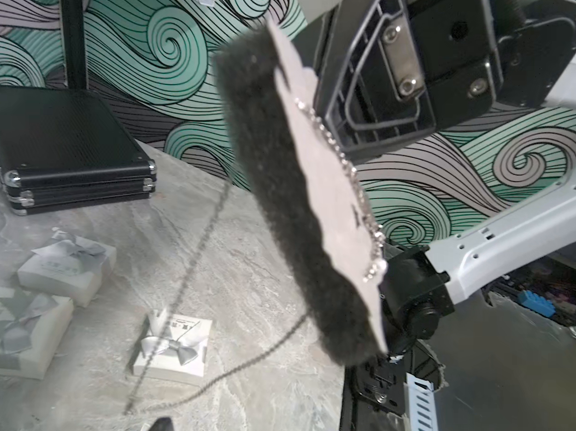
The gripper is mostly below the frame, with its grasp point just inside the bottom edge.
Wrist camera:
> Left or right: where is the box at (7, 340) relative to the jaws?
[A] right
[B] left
[B] left
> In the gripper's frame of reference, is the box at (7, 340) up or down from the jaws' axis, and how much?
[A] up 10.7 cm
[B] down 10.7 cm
[B] down 10.7 cm
